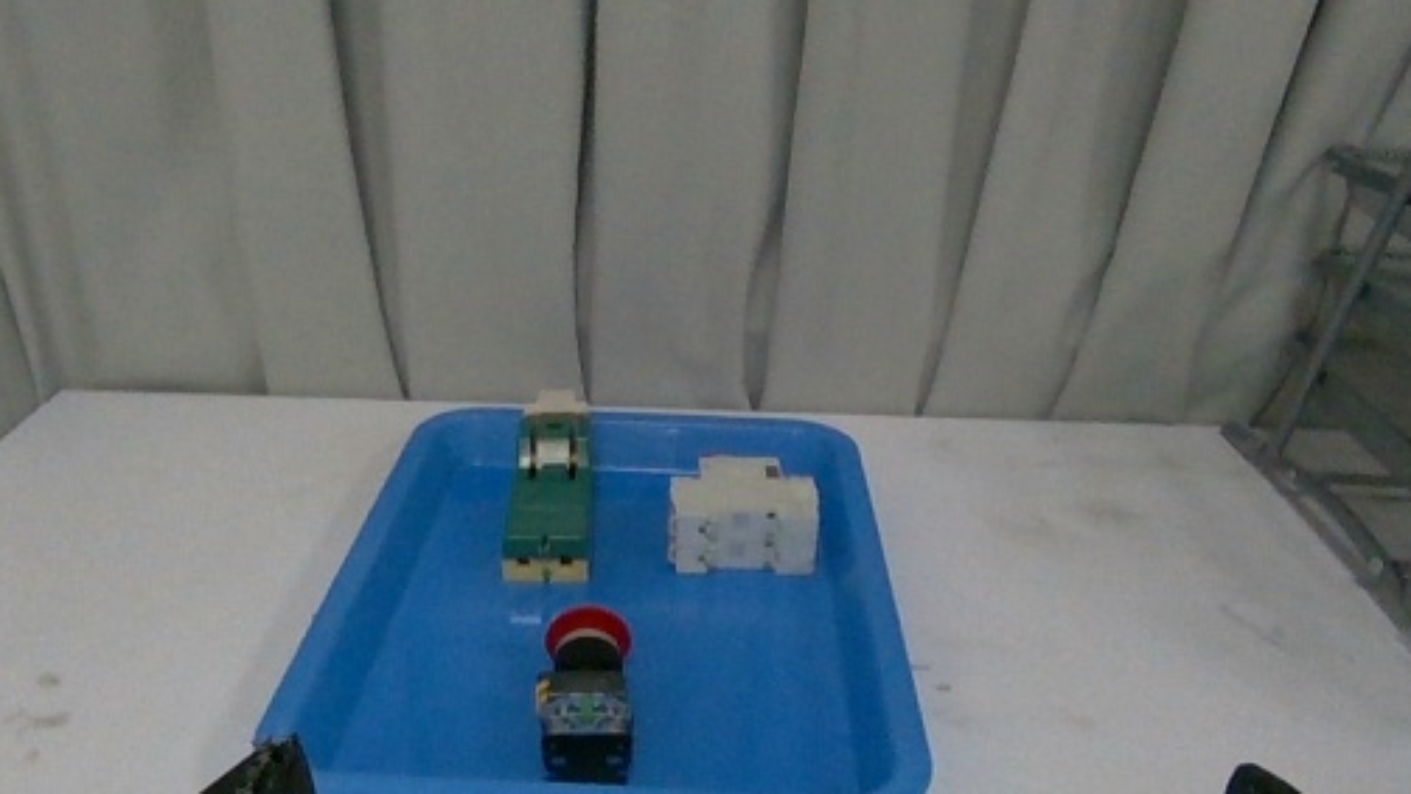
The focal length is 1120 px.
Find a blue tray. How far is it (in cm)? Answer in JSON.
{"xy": [772, 683], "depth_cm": 52.2}
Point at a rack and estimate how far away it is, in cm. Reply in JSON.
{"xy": [1403, 433], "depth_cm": 59.3}
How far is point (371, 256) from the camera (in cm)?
70.8
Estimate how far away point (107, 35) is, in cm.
63.1
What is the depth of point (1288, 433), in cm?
69.3
